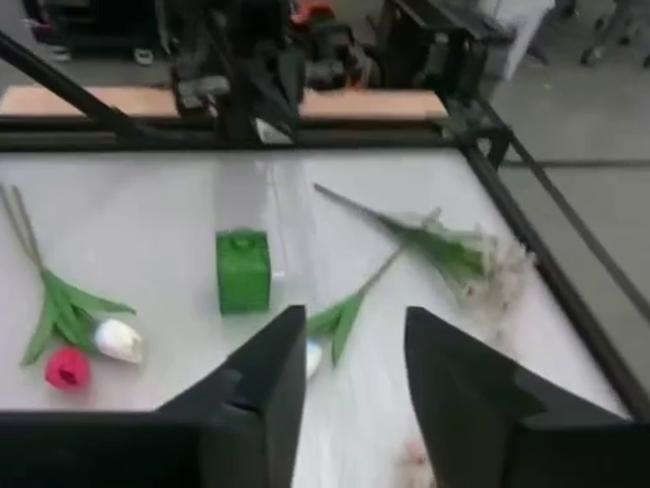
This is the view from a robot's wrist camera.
The lateral correction needed for the white tulip near (115, 338) is to the left.
The camera depth at the white tulip near (115, 338) is 388 millimetres.
